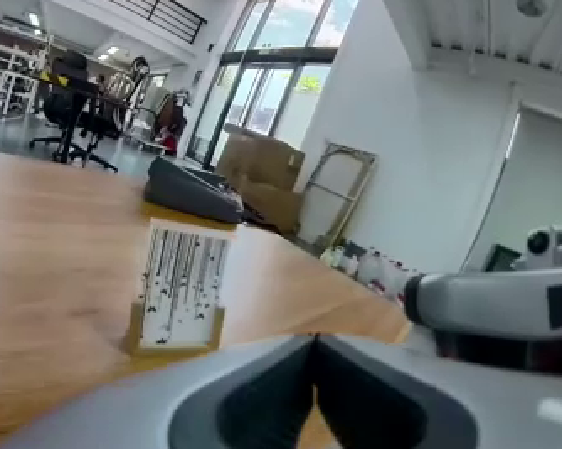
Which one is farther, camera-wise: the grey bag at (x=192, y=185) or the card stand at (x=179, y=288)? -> grey bag
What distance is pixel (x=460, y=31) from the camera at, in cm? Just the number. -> 172.8
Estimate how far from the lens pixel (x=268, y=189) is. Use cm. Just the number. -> 266.2
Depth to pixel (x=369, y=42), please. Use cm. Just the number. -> 271.0
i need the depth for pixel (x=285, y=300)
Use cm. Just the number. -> 49.0
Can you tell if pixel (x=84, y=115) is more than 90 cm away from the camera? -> Yes
